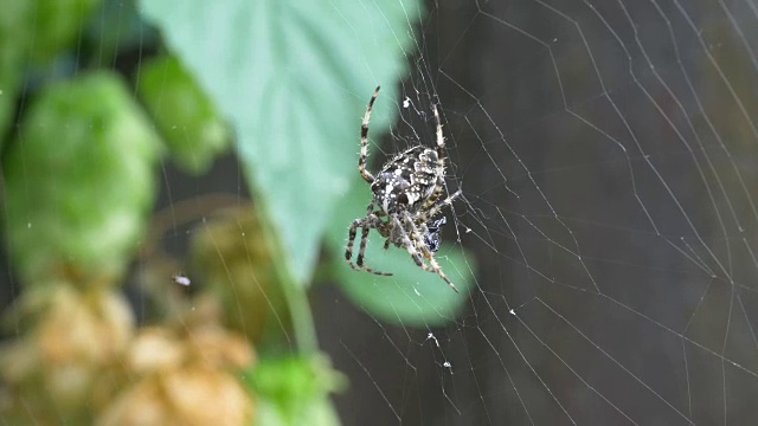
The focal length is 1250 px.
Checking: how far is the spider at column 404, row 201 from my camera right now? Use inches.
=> About 7.4 inches.
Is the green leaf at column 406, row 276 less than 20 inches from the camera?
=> yes
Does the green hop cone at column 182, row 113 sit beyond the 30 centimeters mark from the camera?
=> no
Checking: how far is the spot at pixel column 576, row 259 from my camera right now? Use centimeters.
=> Looks like 18.7 centimeters.
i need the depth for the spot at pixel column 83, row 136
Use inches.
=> 6.7 inches or so.
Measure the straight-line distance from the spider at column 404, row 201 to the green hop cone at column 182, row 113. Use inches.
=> 1.4 inches or so.
